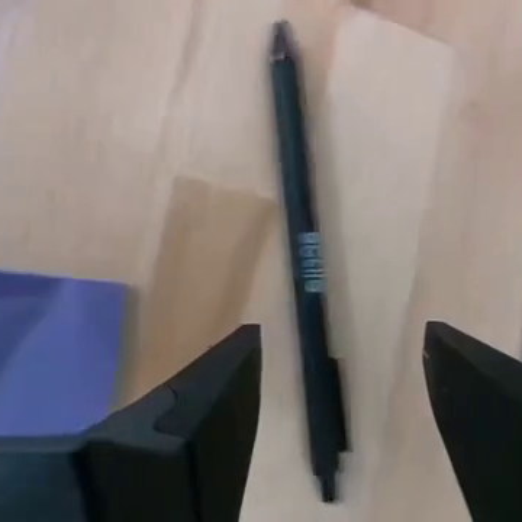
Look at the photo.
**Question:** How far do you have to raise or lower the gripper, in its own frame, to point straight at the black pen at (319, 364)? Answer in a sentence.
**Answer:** The TCP, moving up or down in the gripper frame to center on the black pen at (319, 364), needs to go 0.022 m down.

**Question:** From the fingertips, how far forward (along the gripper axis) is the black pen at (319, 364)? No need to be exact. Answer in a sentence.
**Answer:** In the pointing direction, the distance still to close between the jaws and the black pen at (319, 364) is 1 inch.

